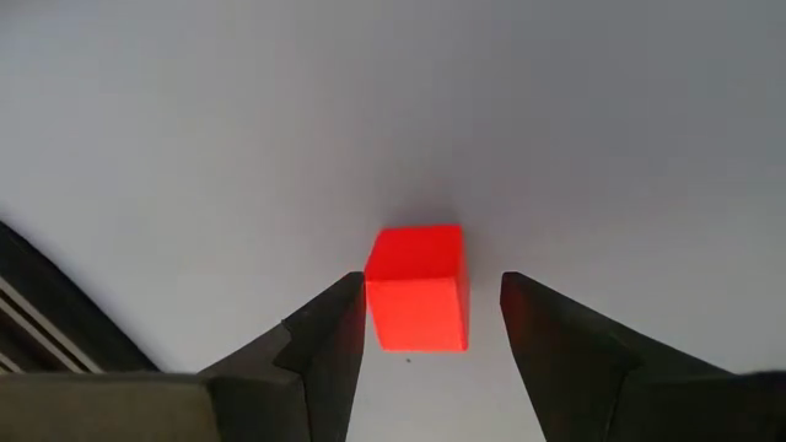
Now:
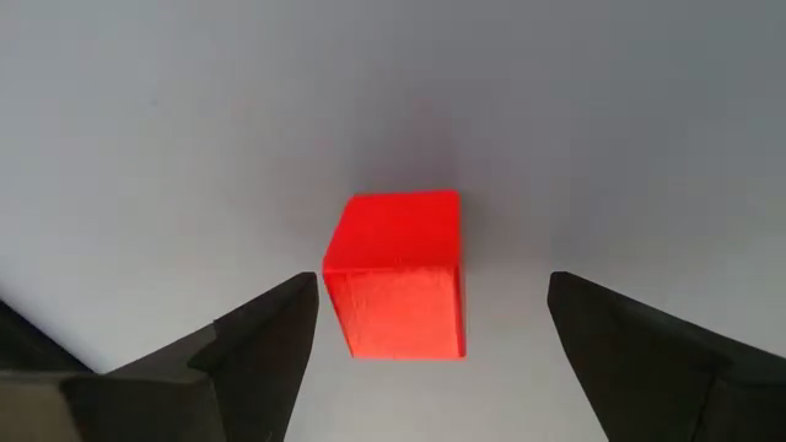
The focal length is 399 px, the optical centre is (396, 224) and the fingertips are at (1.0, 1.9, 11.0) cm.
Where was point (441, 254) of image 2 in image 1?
[447, 269]
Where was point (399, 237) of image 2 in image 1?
[417, 260]
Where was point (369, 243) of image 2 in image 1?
[395, 264]
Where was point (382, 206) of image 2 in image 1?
[405, 237]
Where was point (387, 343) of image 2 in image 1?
[409, 339]
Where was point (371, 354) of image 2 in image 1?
[397, 348]
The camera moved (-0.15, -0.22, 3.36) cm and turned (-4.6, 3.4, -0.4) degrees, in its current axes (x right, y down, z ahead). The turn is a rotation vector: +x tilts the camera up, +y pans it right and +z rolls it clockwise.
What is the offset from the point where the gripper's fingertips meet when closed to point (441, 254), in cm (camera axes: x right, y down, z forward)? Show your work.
Match in image 1: (447, 269)
Lens distortion: small
Corrected for the turn = (447, 269) rotated by (4.6, -3.4, 0.4) degrees = (423, 237)
Parallax in x = 423 - 441 = -18 px
Pixels from centre = 423 - 396 = 27 px
Depth = (focal length × move right - pixels from centre × move ahead) / parallax = (399 × (-0.15) - 27 × 3.36) / (-18) = (-59.85 - 90.72) / (-18) = -150.57 / (-18) = 8.4 cm
Right of the camera = (x - centre x) × depth / focal length = (441 - 396) × 8.4 / 399 = 0.9 cm
Down from the camera = (y - centre y) × depth / focal length = (254 - 224) × 8.4 / 399 = 0.6 cm
From the fingertips = (right, down, depth) - fingertips = (0.9, 0.6, 8.4) - (1.0, 1.9, 11.0) = (-0.1, -1.3, -2.6) cm
Is that point where the fingertips would close? no
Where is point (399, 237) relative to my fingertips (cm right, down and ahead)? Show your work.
Match in image 1: (417, 260)
Lens distortion: small, but the shift is too small to rely on once the turn is undone
Depth ≈ 9.0 cm
Right of the camera = (x - centre x) × depth / focal length = (399 - 396) × 9.0 / 399 = 0.1 cm
Down from the camera = (y - centre y) × depth / focal length = (237 - 224) × 9.0 / 399 = 0.3 cm
From the fingertips = (right, down, depth) - fingertips = (0.1, 0.3, 9.0) - (1.0, 1.9, 11.0) = (-0.9, -1.6, -2.0) cm
Is that point where the fingertips would close? no
